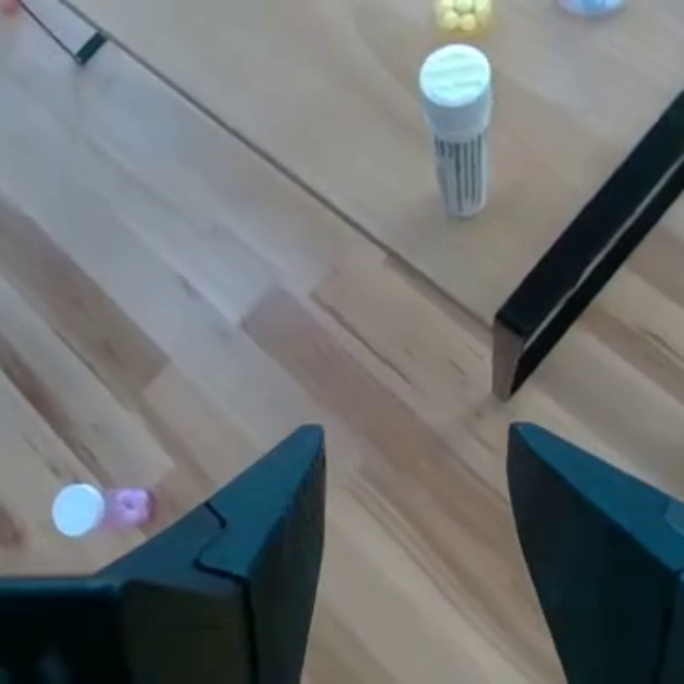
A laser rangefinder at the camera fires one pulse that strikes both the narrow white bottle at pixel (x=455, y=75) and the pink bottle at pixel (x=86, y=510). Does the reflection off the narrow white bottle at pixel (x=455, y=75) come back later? no
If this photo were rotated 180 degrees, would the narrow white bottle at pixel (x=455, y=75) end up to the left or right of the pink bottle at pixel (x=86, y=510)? left
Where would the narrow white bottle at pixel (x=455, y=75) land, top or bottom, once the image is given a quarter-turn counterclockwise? top
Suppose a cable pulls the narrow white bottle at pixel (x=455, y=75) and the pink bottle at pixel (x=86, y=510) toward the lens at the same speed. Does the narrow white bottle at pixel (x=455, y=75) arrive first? yes
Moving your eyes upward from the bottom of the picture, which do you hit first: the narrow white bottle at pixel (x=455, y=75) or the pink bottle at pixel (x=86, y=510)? the pink bottle
